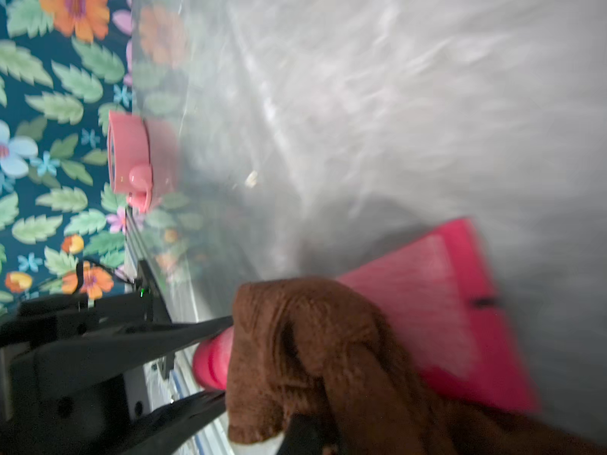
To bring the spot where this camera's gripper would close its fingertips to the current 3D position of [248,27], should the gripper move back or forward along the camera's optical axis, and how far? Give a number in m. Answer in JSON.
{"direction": "forward", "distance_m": 0.070}

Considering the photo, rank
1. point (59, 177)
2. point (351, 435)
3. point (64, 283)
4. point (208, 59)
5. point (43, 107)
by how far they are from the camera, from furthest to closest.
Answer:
point (64, 283) > point (59, 177) > point (43, 107) > point (208, 59) > point (351, 435)

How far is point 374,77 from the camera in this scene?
0.10 m

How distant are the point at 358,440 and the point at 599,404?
0.193 ft

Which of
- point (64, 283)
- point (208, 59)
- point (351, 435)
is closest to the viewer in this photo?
point (351, 435)

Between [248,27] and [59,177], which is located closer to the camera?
[248,27]

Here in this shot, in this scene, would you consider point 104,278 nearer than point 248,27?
No

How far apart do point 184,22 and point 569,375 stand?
1.158 feet

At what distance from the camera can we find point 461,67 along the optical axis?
7.3cm

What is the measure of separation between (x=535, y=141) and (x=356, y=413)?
3.11 inches

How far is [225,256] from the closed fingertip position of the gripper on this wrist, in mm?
135

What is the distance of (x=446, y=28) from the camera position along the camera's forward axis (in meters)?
0.08

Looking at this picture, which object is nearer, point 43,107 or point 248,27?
point 248,27

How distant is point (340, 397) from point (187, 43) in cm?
30.7

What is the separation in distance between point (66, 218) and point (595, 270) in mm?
823

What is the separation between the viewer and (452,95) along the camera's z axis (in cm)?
7.6

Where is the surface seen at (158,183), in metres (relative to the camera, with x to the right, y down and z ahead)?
(-0.205, -0.060, 0.378)

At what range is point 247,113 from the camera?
172mm

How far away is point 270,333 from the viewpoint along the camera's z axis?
83 mm

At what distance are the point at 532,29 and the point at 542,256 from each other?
5.5 cm

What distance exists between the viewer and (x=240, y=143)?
18.0cm

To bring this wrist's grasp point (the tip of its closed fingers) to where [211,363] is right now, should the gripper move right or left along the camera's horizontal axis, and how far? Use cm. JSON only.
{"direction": "left", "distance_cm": 6.0}

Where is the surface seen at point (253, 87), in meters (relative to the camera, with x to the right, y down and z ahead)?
(-0.031, -0.084, 0.164)

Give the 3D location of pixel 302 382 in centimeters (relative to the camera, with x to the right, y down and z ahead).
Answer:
(0.0, 4.4, 7.9)

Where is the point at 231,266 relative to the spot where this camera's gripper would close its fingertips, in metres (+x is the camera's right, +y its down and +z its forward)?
(-0.062, -0.021, 0.106)

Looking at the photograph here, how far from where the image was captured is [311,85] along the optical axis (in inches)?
4.88

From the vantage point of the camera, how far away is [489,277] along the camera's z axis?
0.07 metres
